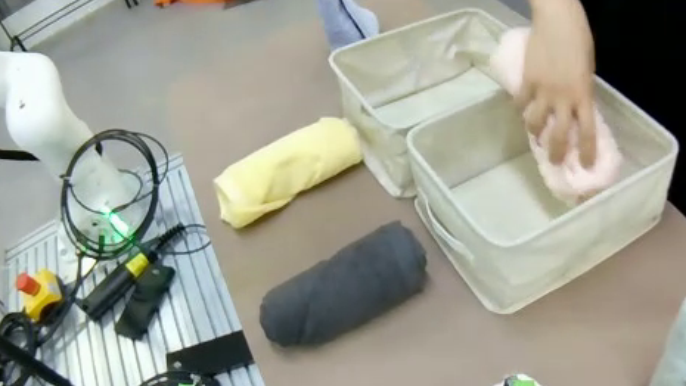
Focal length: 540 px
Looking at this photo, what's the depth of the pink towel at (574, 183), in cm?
59.6 cm
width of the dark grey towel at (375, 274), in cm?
8.7 cm
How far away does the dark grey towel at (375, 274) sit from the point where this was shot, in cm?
61.8 cm
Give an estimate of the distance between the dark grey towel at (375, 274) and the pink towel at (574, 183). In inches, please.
10.2 in
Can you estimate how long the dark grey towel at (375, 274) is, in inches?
8.3 in
